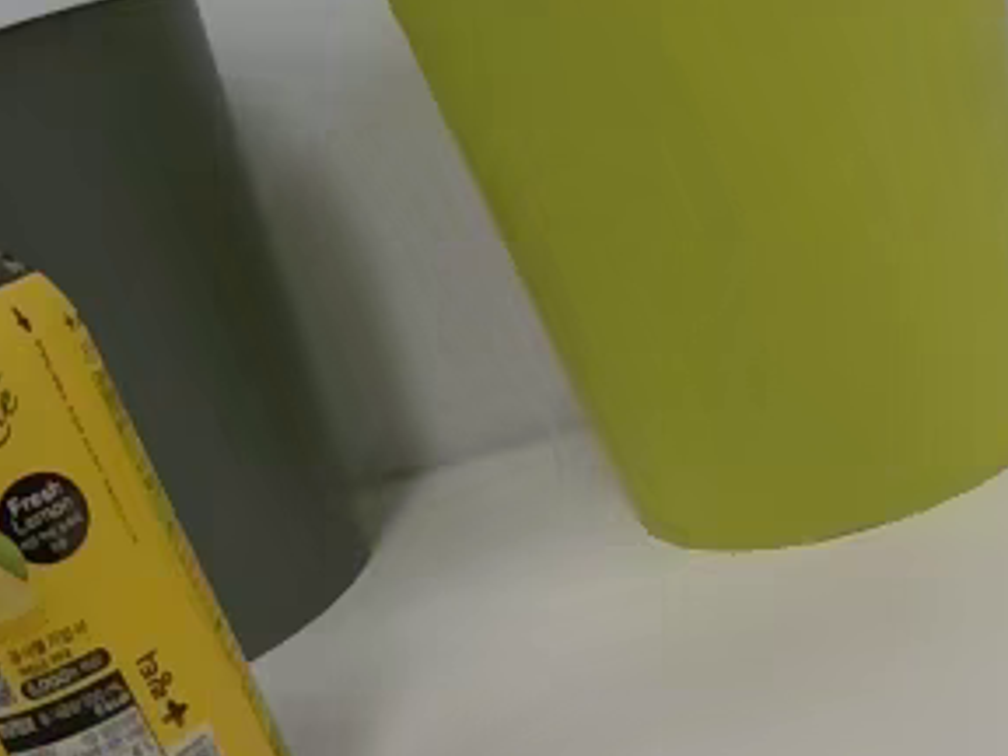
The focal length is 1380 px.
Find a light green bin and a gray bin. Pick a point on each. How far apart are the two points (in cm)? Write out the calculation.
Light green bin: pixel (743, 71), depth ≈ 37.8 cm
Gray bin: pixel (117, 159), depth ≈ 44.8 cm
Offset in the image plane ≈ 19.8 cm
Depth offset = 44.8 - 37.8 = 7.0 cm
Distance = √(offset in the image plane² + depth offset²) = √(19.8² + 7.0²) = 21.0 cm
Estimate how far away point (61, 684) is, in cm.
29.7
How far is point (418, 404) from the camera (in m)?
0.640
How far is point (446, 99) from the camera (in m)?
0.432
